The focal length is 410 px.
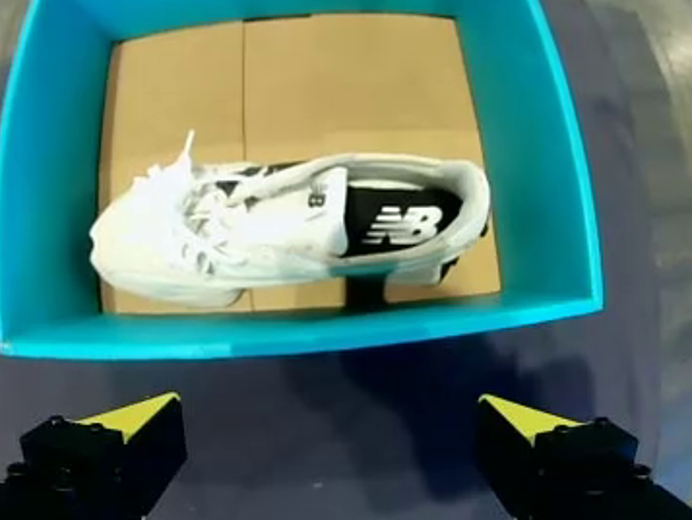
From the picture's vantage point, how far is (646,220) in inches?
13.98

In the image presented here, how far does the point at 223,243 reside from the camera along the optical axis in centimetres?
23.3

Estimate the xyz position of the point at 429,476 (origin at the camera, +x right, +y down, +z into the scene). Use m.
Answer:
(0.077, 0.195, 0.328)

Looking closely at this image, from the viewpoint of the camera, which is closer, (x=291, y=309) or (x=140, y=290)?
(x=140, y=290)

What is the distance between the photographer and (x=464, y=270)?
1.097 feet

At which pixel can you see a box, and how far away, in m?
(285,332), 0.209 m

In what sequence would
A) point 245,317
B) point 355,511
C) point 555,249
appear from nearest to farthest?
point 555,249 → point 245,317 → point 355,511

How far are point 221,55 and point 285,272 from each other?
239 millimetres

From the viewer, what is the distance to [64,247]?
0.271 m

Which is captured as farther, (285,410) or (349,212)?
(285,410)

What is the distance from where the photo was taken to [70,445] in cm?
6.4

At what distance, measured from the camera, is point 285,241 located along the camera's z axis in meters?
0.222

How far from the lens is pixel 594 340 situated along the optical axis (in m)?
0.343

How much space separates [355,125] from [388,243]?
0.116 m

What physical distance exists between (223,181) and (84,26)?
0.235 meters

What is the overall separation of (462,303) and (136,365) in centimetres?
27.6

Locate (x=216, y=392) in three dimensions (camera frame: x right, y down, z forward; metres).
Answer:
(-0.109, 0.113, 0.322)

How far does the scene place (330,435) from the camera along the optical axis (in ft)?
1.068
